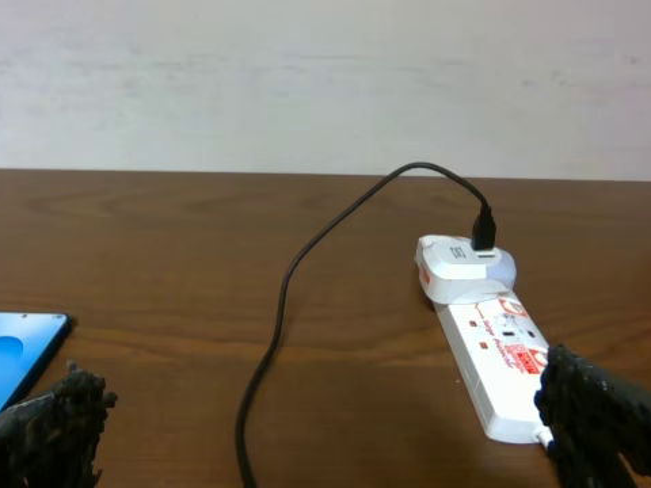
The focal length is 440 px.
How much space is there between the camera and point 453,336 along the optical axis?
1.092 feet

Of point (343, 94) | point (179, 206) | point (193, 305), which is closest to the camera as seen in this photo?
point (193, 305)

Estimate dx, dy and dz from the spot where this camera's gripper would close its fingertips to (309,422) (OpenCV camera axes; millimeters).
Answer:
(-6, 79, 184)

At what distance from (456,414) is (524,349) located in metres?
0.064

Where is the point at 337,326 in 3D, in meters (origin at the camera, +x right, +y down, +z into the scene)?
(0.009, 0.066, 0.355)

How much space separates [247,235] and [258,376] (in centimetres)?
19.6

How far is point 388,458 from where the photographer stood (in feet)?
0.854

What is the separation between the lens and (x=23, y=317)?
1.083 ft

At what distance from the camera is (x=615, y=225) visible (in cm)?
52.3

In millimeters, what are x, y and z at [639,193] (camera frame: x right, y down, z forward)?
(423, -69, 607)

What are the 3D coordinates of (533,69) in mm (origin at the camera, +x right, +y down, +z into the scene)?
(259, -217, 556)

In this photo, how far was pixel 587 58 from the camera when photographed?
552mm

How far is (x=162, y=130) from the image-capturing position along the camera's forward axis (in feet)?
1.888

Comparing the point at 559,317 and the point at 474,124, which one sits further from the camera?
the point at 474,124

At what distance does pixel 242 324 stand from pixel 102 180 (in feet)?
1.161

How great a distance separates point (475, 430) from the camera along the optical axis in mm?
280

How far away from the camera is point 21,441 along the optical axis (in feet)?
0.225

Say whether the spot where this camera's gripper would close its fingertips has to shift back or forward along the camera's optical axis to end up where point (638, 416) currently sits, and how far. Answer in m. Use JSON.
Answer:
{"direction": "back", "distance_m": 0.026}

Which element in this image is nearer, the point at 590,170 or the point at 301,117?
the point at 301,117

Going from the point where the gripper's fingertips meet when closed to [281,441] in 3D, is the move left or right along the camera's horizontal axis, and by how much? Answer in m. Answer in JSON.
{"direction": "left", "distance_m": 0.023}

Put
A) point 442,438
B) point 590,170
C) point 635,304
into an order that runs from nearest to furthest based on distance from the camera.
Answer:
point 442,438, point 635,304, point 590,170

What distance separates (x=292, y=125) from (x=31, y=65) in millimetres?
331

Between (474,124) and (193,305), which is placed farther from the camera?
(474,124)

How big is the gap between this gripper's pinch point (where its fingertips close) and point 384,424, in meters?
0.206

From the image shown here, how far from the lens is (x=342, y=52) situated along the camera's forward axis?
1.753ft

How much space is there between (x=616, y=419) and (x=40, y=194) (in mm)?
618

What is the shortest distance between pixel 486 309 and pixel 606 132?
423 millimetres
